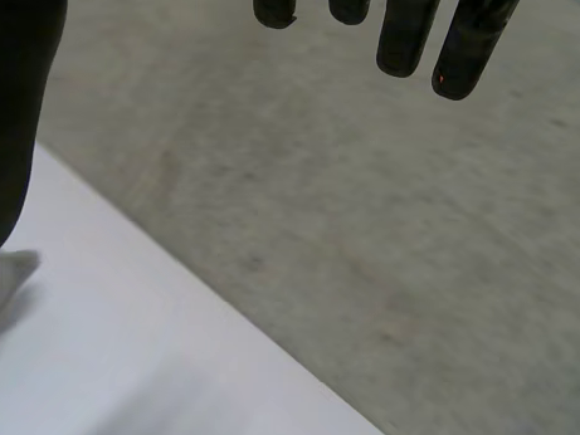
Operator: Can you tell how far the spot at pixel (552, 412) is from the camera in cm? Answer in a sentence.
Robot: It's about 63.6 centimeters away.
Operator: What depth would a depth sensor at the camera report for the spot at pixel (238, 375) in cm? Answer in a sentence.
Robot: The depth is 62.1 centimeters.
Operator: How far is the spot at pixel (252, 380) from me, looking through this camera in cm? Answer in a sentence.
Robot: I'd estimate 62.8 centimeters.
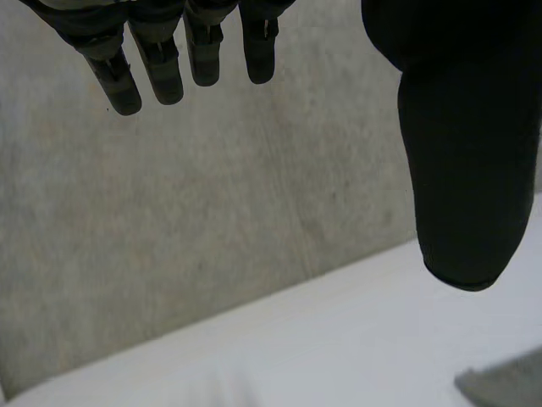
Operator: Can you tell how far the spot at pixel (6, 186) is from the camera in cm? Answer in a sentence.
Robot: It's about 53.8 centimeters away.
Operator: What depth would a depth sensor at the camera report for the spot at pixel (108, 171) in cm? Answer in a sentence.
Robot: The depth is 58.0 centimeters.
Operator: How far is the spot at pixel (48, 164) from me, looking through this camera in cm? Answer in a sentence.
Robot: I'd estimate 55.3 centimeters.
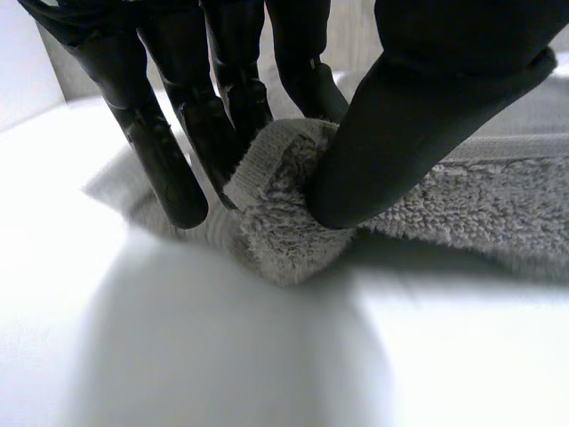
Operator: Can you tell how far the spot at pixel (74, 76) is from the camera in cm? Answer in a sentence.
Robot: It's about 65.4 centimeters away.
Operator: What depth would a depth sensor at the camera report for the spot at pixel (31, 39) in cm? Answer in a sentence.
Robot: The depth is 58.3 centimeters.
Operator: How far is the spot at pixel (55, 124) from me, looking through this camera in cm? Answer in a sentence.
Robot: I'd estimate 52.4 centimeters.
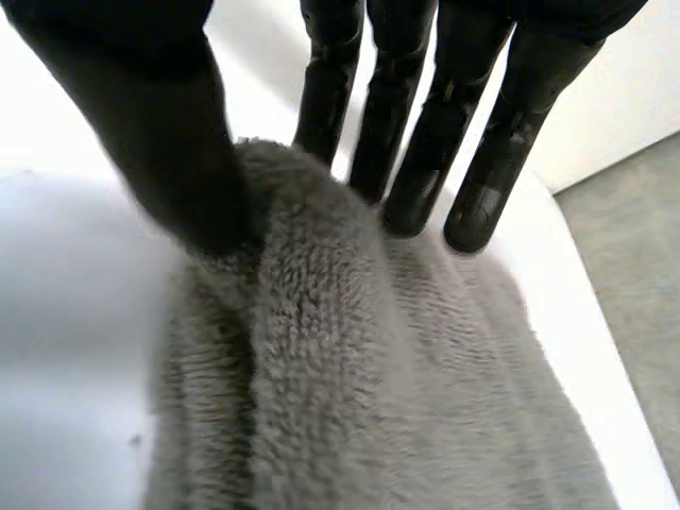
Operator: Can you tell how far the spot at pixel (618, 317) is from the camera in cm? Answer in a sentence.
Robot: It's about 66.6 centimeters away.
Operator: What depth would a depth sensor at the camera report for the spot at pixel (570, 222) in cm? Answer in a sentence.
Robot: The depth is 80.0 centimeters.
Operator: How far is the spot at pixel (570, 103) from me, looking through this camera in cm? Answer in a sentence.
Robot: I'd estimate 67.5 centimeters.
